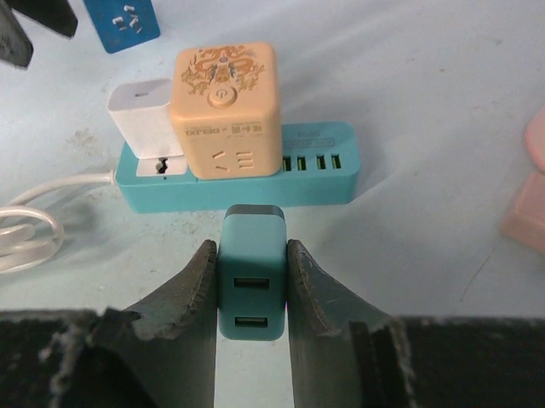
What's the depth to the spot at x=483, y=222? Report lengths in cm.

24.0 cm

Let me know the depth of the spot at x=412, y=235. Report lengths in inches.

9.3 in

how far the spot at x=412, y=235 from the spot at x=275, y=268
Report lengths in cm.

13.9 cm

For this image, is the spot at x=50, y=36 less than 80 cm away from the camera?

yes

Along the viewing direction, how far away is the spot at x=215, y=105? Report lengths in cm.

18.0 cm

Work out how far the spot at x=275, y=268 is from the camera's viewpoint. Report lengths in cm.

12.8 cm

